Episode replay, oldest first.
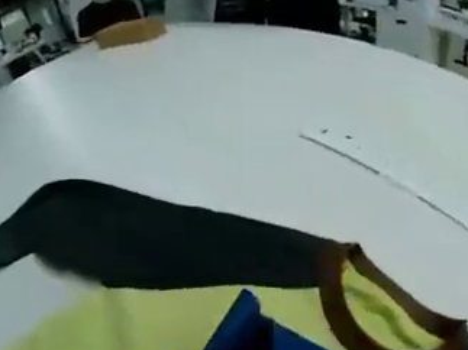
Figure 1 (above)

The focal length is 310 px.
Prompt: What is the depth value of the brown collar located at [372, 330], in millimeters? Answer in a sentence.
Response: The brown collar located at [372, 330] appears at a camera distance of 182 millimeters.

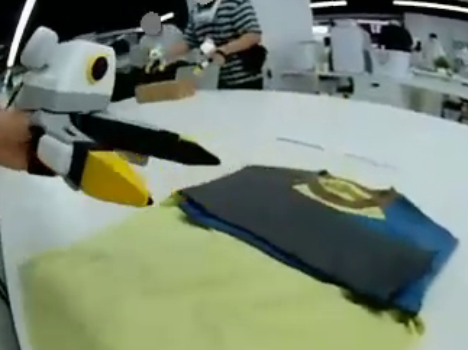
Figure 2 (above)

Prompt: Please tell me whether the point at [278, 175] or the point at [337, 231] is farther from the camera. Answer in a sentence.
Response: As for the point at [278, 175] and the point at [337, 231], the farther away is the point at [278, 175].

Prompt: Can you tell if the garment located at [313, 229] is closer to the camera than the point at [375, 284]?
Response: no

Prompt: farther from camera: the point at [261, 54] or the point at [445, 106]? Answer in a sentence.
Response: Measured from the camera, the farther of the point at [261, 54] and the point at [445, 106] is the point at [445, 106].

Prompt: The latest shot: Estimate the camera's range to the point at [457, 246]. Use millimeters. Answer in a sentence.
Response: Looking through the camera, the point at [457, 246] is about 275 millimeters away.

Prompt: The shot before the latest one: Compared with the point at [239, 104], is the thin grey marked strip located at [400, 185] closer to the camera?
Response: yes

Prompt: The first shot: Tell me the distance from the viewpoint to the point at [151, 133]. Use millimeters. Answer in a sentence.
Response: The distance from the camera to the point at [151, 133] is 453 millimeters.

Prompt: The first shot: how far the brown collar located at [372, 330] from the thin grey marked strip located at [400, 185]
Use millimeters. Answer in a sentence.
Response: In the real scene, the brown collar located at [372, 330] and the thin grey marked strip located at [400, 185] are separated by 184 millimeters, point to point.

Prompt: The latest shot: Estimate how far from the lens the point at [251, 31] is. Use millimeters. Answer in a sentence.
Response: The estimated depth of the point at [251, 31] from the camera is 1620 millimeters.

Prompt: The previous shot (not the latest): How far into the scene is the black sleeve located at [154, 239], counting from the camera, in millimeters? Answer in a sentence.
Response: Seen from the camera, the black sleeve located at [154, 239] lies at a depth of 272 millimeters.

